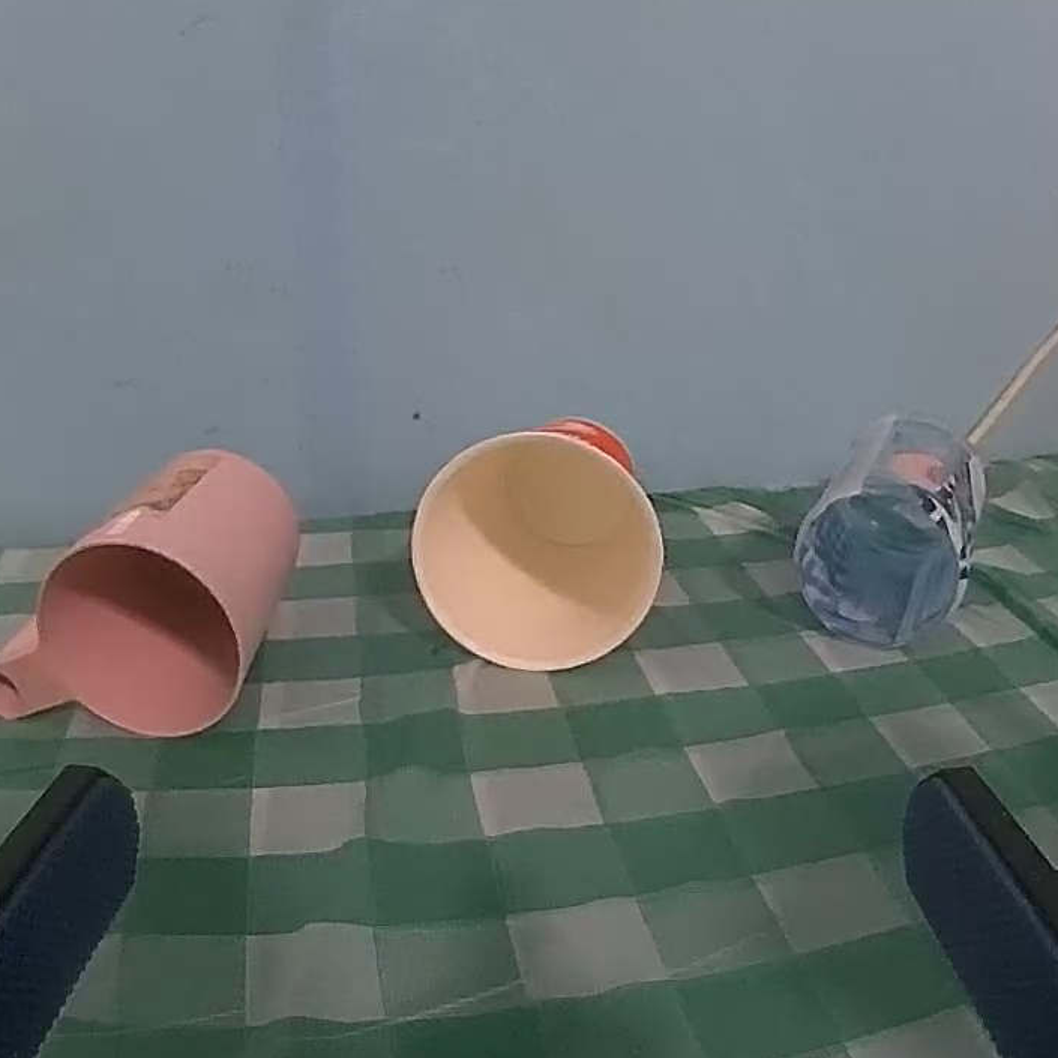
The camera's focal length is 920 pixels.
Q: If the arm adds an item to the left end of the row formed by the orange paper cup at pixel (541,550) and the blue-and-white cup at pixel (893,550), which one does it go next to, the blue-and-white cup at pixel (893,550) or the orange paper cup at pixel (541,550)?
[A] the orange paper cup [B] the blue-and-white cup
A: A
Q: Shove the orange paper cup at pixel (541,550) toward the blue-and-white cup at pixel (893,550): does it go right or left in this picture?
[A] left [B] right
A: B
